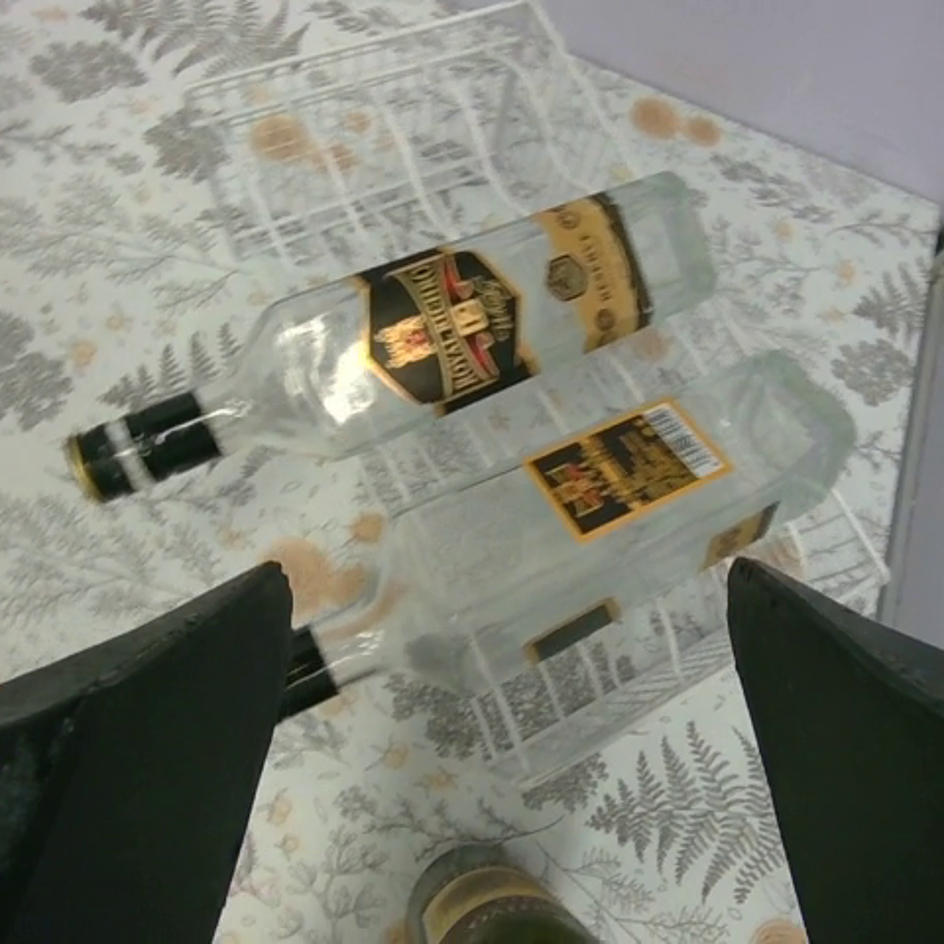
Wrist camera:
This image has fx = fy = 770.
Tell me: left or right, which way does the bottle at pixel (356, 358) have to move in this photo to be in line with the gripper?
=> Right
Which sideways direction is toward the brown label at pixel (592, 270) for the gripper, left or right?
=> Right
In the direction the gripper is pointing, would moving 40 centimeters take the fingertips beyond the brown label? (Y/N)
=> Y
